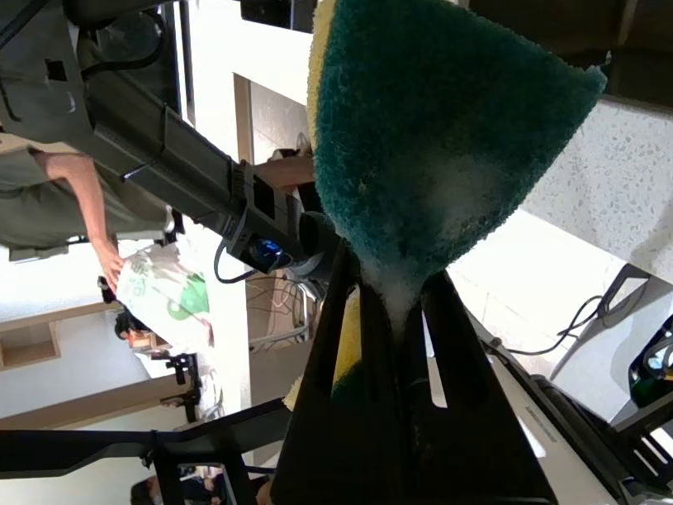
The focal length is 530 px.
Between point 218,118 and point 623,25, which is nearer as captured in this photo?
point 623,25

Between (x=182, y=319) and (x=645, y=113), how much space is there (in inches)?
61.66

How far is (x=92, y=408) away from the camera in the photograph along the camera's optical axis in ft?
11.840

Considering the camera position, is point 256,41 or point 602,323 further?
point 602,323

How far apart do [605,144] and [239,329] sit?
4.207ft

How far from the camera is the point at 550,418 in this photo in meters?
0.519

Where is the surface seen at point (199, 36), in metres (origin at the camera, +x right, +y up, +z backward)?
(-0.329, 0.516, -1.281)

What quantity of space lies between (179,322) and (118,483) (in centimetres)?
271.6

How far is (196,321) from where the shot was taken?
1.726m

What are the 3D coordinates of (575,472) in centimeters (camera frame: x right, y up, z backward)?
(21.0, -19.3, -46.1)

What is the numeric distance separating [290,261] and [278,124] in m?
2.748

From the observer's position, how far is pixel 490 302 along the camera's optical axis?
1.810 metres

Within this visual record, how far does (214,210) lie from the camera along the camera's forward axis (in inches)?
21.55

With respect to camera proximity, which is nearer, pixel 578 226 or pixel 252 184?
pixel 578 226

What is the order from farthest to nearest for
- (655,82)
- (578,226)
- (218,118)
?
(218,118) → (655,82) → (578,226)

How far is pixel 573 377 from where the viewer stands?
1205mm

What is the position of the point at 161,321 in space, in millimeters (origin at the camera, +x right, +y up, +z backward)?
(-563, -222, -1698)

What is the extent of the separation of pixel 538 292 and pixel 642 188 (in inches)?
53.43

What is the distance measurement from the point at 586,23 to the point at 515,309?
1270 mm

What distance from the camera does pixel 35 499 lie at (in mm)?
3515

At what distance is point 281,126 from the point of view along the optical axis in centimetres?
321.6

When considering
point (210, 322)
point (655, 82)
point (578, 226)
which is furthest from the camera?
point (210, 322)

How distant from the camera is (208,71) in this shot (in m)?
1.289
